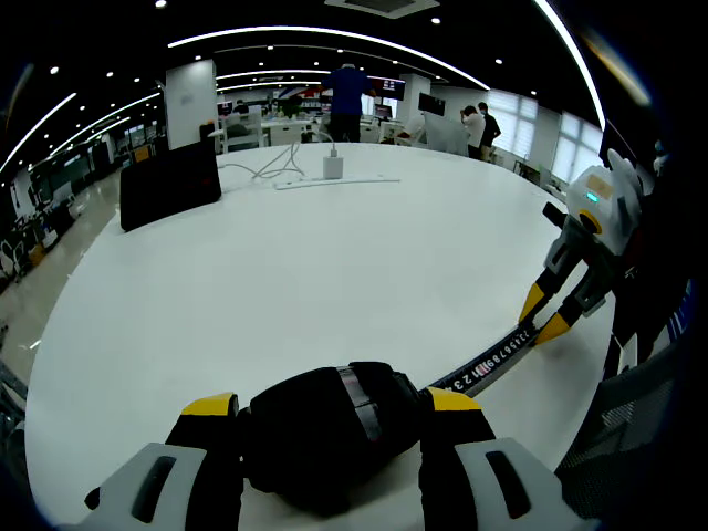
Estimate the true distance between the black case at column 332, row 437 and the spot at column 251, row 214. Taking depth into account, the black case at column 332, row 437 and the spot at column 251, row 214 are 35.2 centimeters apart.
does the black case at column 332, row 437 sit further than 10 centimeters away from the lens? No
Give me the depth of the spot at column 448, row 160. The picture puts the spot at column 448, row 160 at a depth of 90.4 centimeters.
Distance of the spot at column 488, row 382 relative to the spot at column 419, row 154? The distance of the spot at column 419, row 154 from the spot at column 488, row 382 is about 101.4 centimeters.
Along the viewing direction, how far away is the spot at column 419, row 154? Along the camera's viewing axis, the spot at column 419, row 154 is 90.7 centimeters out.
